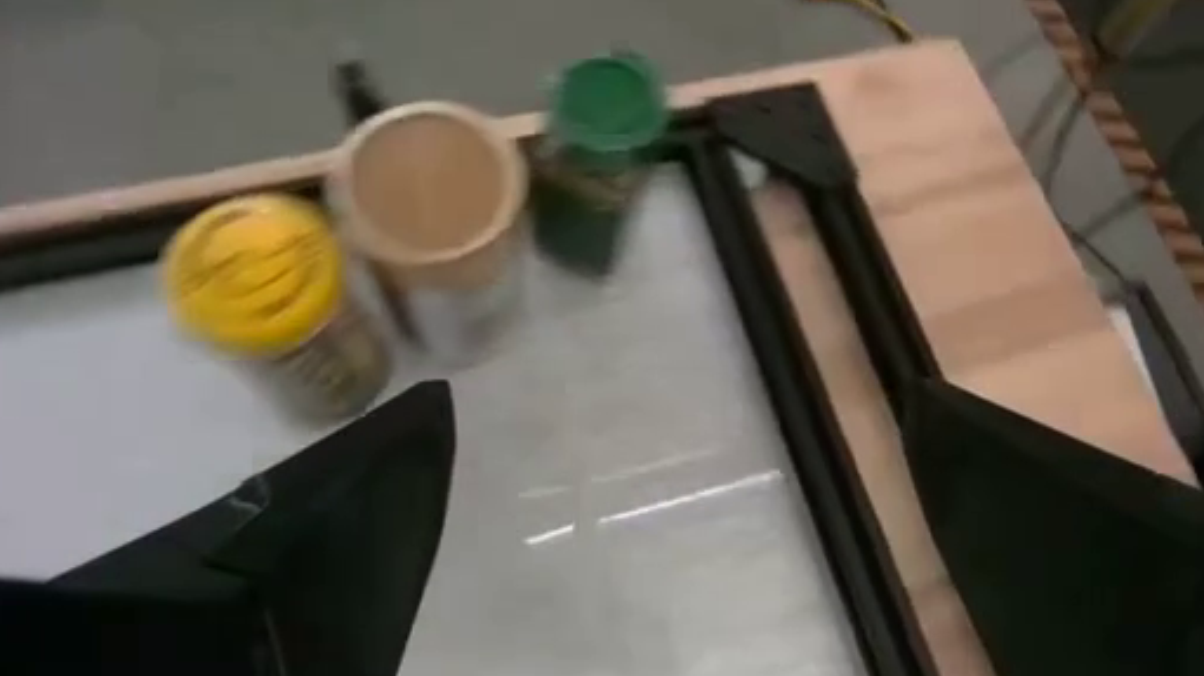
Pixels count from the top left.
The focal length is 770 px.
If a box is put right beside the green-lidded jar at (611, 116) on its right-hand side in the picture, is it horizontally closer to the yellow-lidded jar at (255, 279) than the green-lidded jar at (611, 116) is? no
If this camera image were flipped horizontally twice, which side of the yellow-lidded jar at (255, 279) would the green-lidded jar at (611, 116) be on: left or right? right
